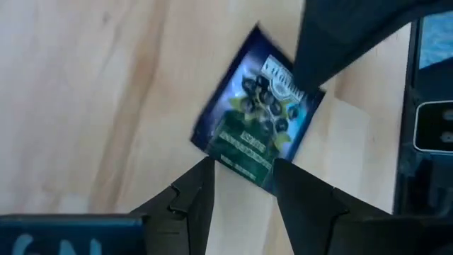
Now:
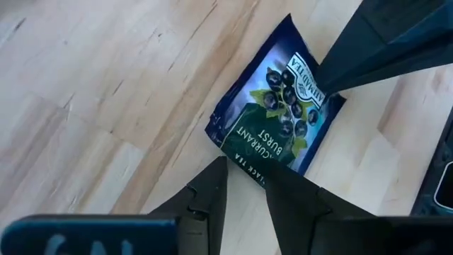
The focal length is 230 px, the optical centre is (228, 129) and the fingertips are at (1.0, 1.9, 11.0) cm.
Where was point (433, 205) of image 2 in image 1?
[415, 151]
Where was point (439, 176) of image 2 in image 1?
[413, 121]
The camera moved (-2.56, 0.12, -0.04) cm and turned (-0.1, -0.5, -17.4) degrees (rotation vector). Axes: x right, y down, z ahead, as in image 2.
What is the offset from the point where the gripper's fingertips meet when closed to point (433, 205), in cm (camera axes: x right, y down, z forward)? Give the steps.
In image 1: (415, 151)
Lens distortion: small
With the camera's turn undone = (415, 151) rotated by (0.1, 0.5, 17.4) degrees = (403, 206)
Shift in x = 403 − 433 = -30 px
Pixels from centre = 403 − 228 = 175 px
Depth = (focal length × move right − pixels from centre × move ahead) / shift = (230 × (-2.56) − 175 × (-0.04)) / (-30) = (-588.8 − (-7)) / (-30) = -581.8 / (-30) = 19.4 cm
Right of the camera ≈ 17.6 cm
Down from the camera ≈ 6.5 cm
From the fingertips = (right, down, depth) − fingertips = (17.6, 6.5, 19.4) − (1.0, 1.9, 11.0) = (16.6, 4.6, 8.4) cm
Is that point where the fingertips would close? no
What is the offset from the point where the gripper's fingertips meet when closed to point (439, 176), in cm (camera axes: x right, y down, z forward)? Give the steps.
In image 1: (413, 121)
Lens distortion: small
With the camera's turn undone = (413, 121) rotated by (0.1, 0.5, 17.4) degrees = (410, 177)
Shift in x = 410 − 439 = -29 px
Pixels from centre = 410 − 228 = 182 px
Depth = (focal length × move right − pixels from centre × move ahead) / shift = (230 × (-2.56) − 182 × (-0.04)) / (-29) = (-588.8 − (-7.28)) / (-29) = -581.52 / (-29) = 20.1 cm
Right of the camera ≈ 18.7 cm
Down from the camera ≈ 4.2 cm
From the fingertips = (right, down, depth) − fingertips = (18.7, 4.2, 20.1) − (1.0, 1.9, 11.0) = (17.7, 2.3, 9.1) cm
Is that point where the fingertips would close? no
